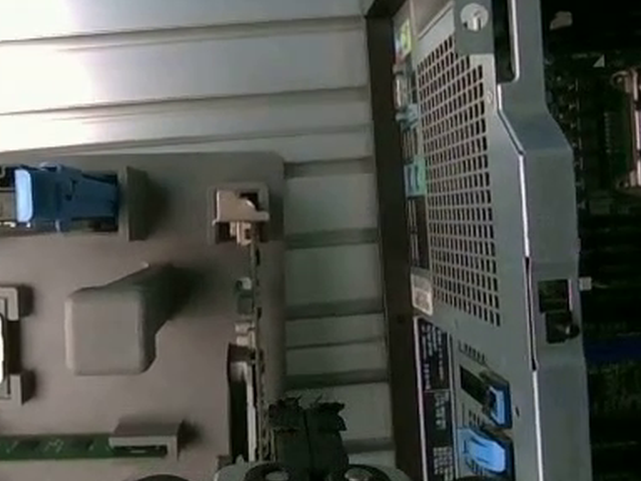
What is the distance between the camera and the gpu @ column 244, row 386? Tell me briefly. Answer: 29.3 centimetres from the camera.
What is the distance between the camera and point column 458, row 415? Tell me briefly. Answer: 36.2 centimetres from the camera.
What is the distance between the camera and the grey holder @ column 171, row 211? Tell me briefly. Answer: 35.9 centimetres from the camera.
